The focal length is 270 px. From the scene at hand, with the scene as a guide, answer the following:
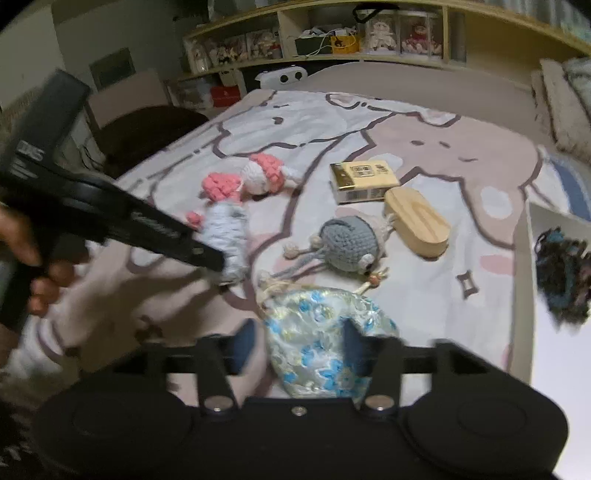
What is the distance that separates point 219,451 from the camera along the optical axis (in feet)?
0.131

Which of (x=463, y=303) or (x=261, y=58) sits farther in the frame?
(x=261, y=58)

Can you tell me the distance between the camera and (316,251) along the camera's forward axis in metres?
0.244

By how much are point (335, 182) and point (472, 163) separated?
0.228m

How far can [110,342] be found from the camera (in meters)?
0.211

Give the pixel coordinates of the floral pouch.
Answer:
(325, 339)

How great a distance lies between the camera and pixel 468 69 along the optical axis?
2.359 ft

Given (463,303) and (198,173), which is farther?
(198,173)

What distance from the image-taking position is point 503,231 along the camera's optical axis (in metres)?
0.253

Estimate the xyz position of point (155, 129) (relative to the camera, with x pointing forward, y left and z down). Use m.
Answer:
(0.959, 0.625, -0.536)

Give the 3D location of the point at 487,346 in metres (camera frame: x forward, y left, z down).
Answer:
(0.176, -0.149, 0.074)

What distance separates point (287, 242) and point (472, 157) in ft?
1.052

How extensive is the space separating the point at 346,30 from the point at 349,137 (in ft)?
3.010

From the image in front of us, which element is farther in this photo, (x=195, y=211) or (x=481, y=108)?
(x=481, y=108)

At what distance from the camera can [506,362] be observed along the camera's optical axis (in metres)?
0.160

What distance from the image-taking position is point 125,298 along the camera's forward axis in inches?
9.67

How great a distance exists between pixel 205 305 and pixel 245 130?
37.9 centimetres

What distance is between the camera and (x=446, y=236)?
23.9 centimetres
